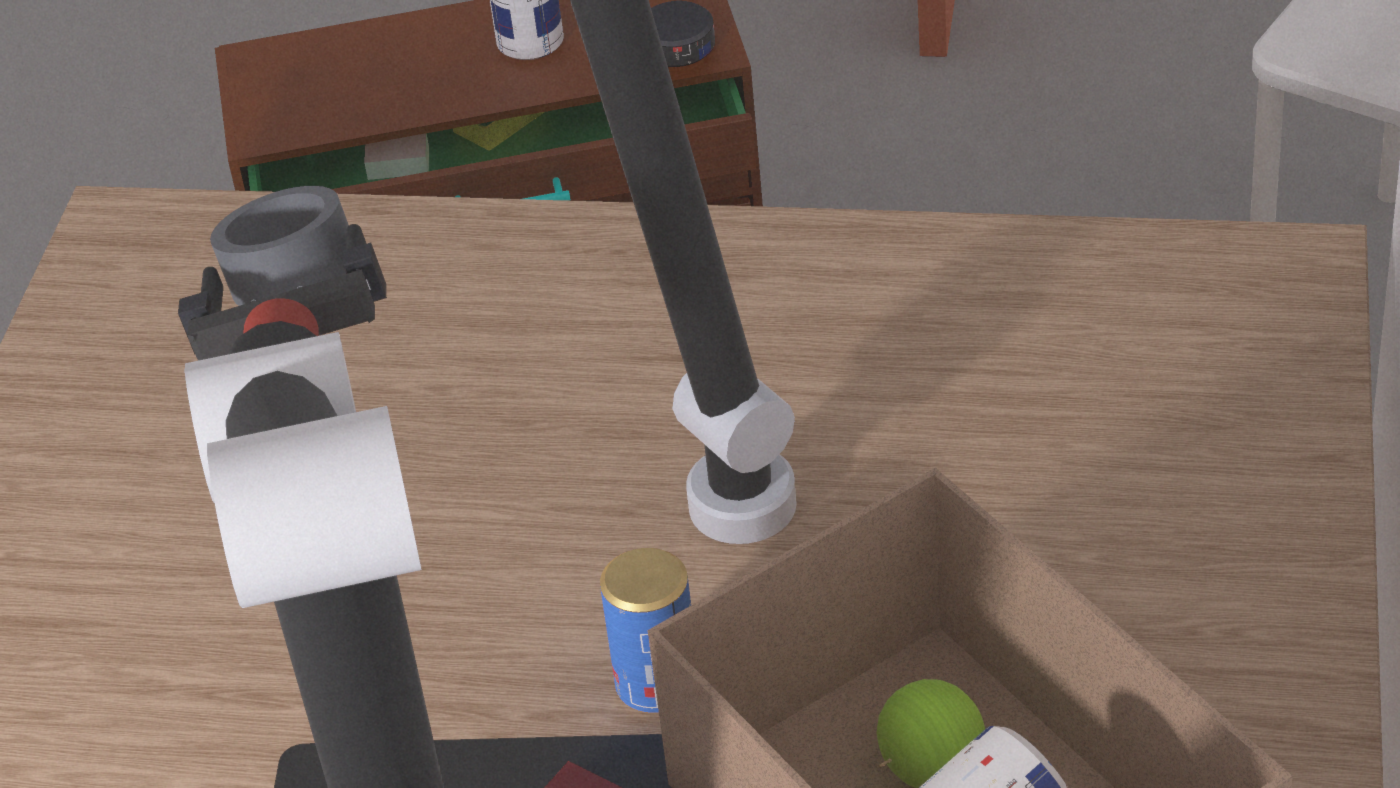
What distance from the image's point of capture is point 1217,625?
88.63 inches

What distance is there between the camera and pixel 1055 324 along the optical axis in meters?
2.524

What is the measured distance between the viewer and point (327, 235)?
208.7cm

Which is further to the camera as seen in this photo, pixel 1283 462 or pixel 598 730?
pixel 1283 462

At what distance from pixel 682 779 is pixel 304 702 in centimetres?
46.2

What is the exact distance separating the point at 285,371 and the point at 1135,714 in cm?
65.4

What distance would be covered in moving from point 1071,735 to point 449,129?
1382 mm

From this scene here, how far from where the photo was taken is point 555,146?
10.678 feet

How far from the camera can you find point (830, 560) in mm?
2137

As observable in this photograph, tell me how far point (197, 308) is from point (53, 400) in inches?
22.57

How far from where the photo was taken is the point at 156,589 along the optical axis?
7.789 ft

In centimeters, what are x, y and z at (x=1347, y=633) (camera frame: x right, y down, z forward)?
(49.8, 18.4, 223.4)

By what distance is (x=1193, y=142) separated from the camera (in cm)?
372.6

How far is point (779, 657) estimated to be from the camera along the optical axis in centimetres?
216.5

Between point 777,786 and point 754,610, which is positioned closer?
point 777,786

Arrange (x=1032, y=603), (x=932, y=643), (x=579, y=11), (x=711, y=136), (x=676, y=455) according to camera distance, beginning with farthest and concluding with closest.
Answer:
(x=711, y=136) > (x=676, y=455) > (x=932, y=643) > (x=1032, y=603) > (x=579, y=11)

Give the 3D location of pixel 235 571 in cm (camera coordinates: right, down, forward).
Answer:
(-25.1, 9.6, 156.9)
